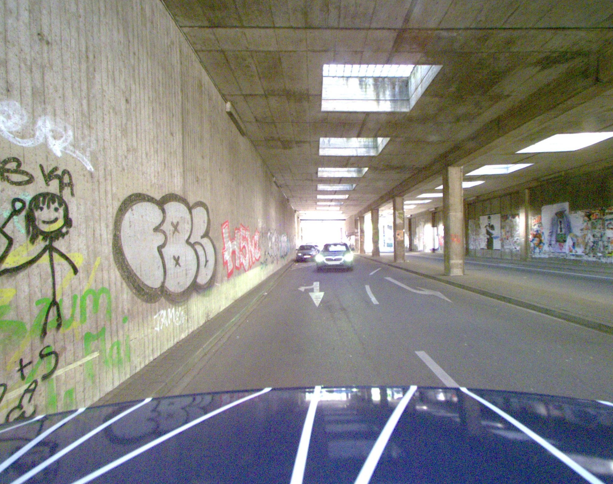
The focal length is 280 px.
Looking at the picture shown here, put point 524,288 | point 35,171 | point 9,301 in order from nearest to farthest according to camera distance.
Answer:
point 9,301
point 35,171
point 524,288

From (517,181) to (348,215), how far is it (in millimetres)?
23393

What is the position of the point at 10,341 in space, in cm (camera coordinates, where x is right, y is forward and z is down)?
(-205, 205, 69)

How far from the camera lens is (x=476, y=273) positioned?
1258cm

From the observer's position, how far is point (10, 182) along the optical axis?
6.88ft

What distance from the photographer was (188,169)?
4916 millimetres

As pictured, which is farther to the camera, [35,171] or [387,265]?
[387,265]

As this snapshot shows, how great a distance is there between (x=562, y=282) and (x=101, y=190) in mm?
13087

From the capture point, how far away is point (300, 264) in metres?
21.2

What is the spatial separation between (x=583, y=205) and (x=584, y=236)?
5.15 feet

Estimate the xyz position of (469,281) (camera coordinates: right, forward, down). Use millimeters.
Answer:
(5770, 9705, 1380)

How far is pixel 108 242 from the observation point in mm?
2998

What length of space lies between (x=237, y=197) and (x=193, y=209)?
2820mm

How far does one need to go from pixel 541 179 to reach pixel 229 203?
17.8 meters

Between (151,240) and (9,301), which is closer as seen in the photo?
(9,301)

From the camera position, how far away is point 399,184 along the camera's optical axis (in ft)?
52.4

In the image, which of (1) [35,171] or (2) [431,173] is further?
(2) [431,173]

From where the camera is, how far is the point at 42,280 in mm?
2288

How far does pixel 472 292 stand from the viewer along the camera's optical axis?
25.3ft

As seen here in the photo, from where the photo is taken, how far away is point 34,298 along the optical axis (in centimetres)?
224

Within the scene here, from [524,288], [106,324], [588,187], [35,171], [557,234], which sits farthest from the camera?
[557,234]

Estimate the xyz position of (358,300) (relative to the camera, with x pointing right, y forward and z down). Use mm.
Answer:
(1472, 7921, 1651)

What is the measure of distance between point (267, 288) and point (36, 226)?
8.16 metres
